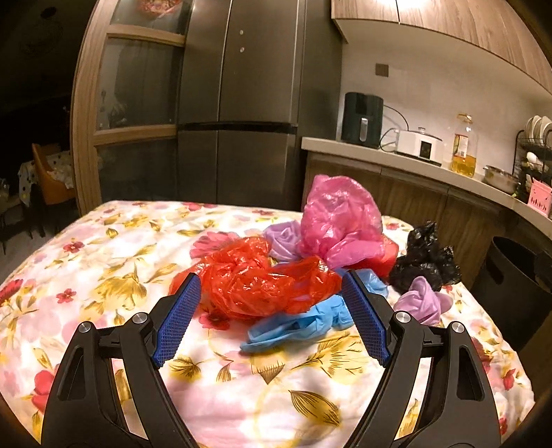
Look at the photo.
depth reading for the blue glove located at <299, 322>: 15 cm.
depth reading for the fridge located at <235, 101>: 79 cm.
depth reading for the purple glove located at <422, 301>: 16 cm.
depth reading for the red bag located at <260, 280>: 15 cm.
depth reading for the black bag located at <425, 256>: 20 cm.
